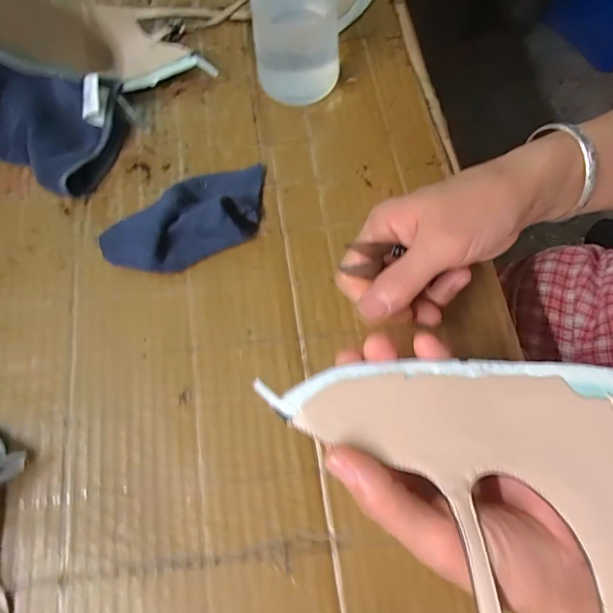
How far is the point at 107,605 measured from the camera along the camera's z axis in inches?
8.94

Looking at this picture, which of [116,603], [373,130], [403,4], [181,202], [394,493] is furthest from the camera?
[403,4]

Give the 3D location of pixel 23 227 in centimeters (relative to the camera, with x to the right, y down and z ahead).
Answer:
(-20.6, -5.8, 30.9)

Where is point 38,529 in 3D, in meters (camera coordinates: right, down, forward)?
(-0.153, 0.128, 0.242)

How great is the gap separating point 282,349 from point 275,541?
110mm

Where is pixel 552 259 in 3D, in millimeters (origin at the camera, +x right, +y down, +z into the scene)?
(223, -43, 383)

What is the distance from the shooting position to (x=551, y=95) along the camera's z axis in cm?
146.8

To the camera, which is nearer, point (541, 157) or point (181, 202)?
point (541, 157)

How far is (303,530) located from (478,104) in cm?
162.2

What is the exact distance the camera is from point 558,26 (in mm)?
1372

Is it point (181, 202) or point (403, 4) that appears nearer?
point (181, 202)

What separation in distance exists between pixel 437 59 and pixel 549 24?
351mm

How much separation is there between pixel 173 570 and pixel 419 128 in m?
0.344

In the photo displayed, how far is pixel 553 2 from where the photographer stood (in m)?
1.311

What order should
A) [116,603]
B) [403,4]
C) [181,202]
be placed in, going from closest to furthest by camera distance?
[116,603]
[181,202]
[403,4]

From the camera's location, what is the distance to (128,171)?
12.68 inches

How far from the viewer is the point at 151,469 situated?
0.826 feet

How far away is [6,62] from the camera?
0.878 feet

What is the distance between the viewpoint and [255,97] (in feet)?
1.134

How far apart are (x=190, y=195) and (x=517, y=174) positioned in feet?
0.688

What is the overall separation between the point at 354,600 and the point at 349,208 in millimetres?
245

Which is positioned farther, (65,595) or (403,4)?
(403,4)

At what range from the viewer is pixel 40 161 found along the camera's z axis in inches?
11.61
